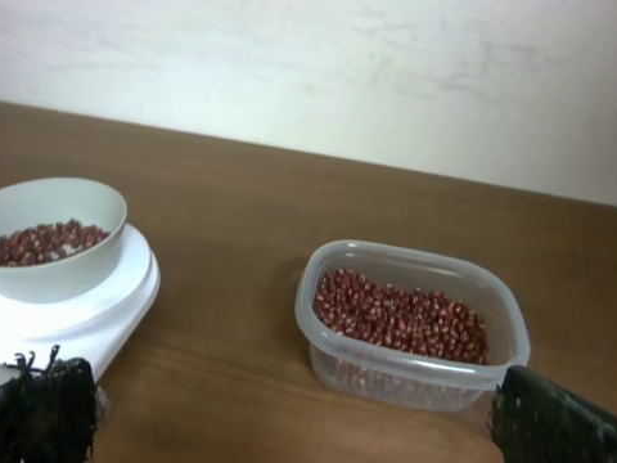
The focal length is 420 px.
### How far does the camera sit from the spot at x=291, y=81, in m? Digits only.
0.601

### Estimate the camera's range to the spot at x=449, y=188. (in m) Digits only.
0.615

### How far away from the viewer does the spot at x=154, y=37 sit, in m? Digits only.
0.597

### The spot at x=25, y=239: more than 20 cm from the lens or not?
yep

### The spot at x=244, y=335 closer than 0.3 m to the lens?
nope

